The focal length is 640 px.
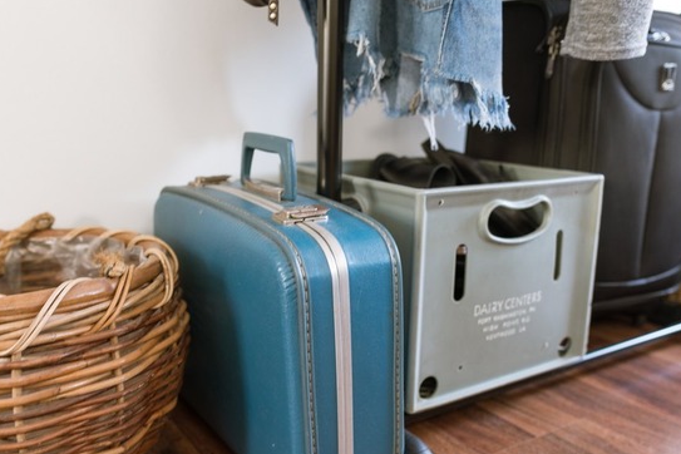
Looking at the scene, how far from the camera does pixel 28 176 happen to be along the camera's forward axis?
3.36ft

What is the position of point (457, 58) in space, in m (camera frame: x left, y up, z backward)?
(-0.15, 0.22, -0.84)

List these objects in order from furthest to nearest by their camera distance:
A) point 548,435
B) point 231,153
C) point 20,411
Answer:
point 231,153 > point 548,435 > point 20,411

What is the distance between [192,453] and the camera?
2.94ft

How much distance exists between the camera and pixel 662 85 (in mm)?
1132

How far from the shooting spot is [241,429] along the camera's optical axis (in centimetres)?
81

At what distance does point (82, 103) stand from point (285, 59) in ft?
1.23

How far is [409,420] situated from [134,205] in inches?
23.2

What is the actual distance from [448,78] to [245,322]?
42 centimetres

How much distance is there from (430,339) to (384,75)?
42 cm

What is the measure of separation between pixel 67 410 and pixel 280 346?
23cm

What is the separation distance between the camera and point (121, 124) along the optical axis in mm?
1079

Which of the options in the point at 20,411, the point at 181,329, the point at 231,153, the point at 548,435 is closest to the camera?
the point at 20,411

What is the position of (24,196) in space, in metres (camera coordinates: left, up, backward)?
(0.51, 0.05, -1.03)

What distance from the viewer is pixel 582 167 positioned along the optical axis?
1.10m

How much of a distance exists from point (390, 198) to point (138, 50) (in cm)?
51

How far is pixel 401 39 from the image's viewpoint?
0.95 metres

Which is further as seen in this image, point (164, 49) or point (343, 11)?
point (164, 49)

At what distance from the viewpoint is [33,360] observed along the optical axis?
62cm

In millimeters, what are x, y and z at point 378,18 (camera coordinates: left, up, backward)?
(-55, 301, -937)

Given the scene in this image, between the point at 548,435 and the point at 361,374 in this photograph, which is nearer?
the point at 361,374

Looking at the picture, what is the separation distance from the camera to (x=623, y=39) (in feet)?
2.72

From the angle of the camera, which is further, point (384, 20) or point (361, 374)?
point (384, 20)
